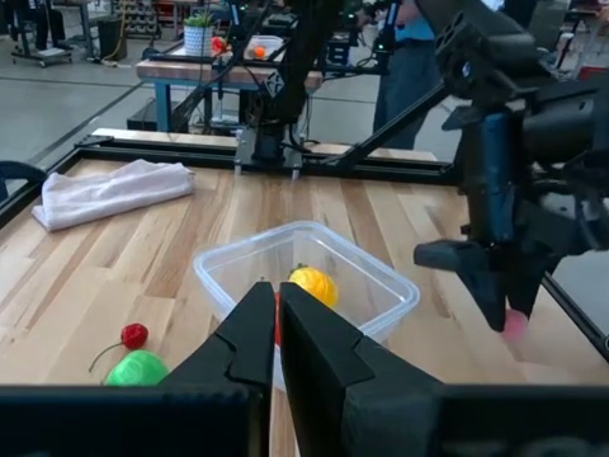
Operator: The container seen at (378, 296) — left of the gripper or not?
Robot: no
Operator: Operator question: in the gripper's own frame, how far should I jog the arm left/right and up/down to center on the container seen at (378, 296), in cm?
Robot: 12.9 cm right and 15.6 cm down.
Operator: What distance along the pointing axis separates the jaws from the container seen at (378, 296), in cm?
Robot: 28.7 cm forward.
